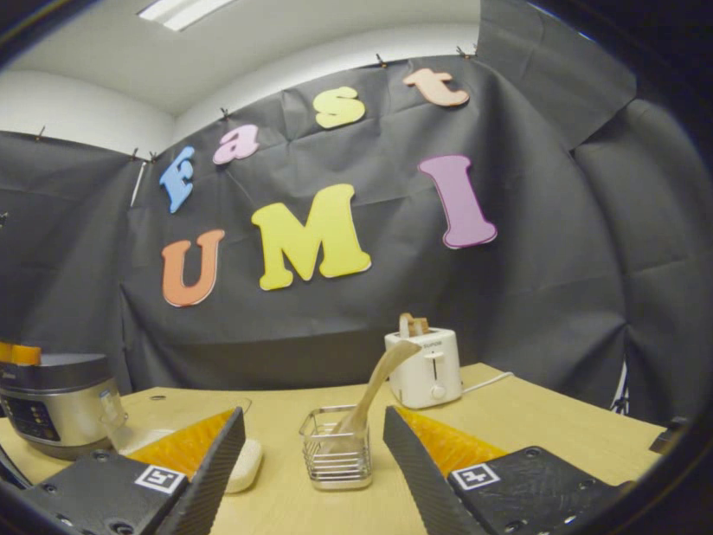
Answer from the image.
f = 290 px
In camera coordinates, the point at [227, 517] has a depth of 16.7cm.
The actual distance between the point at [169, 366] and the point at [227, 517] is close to 97.0cm.
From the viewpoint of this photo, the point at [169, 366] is 90.2cm away.
